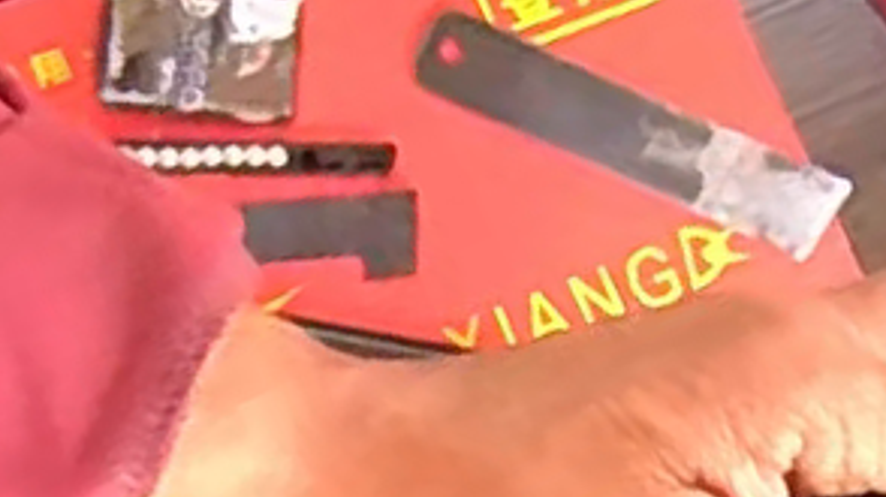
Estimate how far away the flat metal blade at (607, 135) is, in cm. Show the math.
Edge pixels: (420, 43), (832, 222)
Real size ≈ 15.7 cm
Size in pixels = √((832 - 420)² + (222 - 43)²) = 449 px
Focal length ≈ 1720 px
Distance = focal length · real size / size in pixels = 1720 · 15.7 / 449 = 60.1 cm
